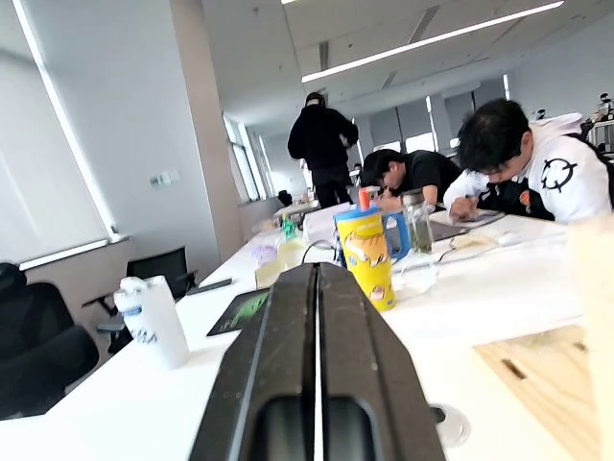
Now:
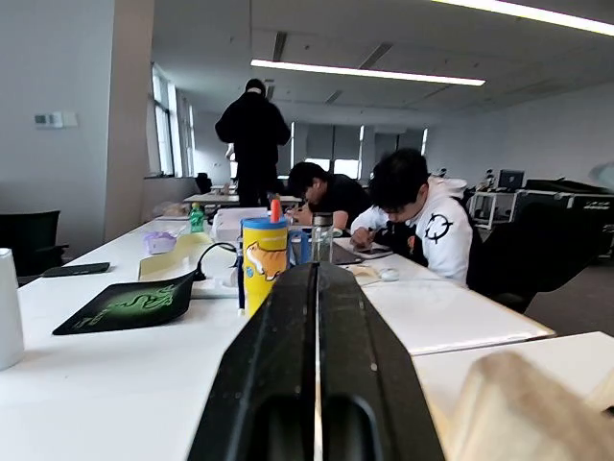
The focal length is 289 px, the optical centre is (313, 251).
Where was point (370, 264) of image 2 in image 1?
[480, 232]
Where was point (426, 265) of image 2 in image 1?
[553, 219]
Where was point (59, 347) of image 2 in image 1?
[213, 345]
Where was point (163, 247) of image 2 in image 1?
[268, 257]
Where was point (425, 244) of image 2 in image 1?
[545, 196]
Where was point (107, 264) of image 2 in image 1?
[230, 279]
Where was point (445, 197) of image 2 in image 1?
[558, 137]
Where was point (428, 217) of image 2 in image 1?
[541, 165]
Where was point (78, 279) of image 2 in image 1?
[212, 292]
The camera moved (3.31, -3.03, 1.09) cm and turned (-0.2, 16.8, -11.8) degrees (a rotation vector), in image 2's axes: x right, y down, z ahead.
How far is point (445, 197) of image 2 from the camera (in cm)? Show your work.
Match in image 1: (558, 137)
Lens distortion: small
With the camera's turn undone = (558, 137) rotated by (0.2, -16.8, 11.8) degrees = (453, 192)
Parallax in x = 453 - 445 = 8 px, too small to triangulate
Depth ≈ 100.6 cm
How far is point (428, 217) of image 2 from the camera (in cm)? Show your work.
Match in image 1: (541, 165)
Lens distortion: small
With the camera's turn undone = (541, 165) rotated by (0.2, -16.8, 11.8) degrees = (437, 211)
Parallax in x = 437 - 428 = 9 px, too small to triangulate
Depth ≈ 100.0 cm
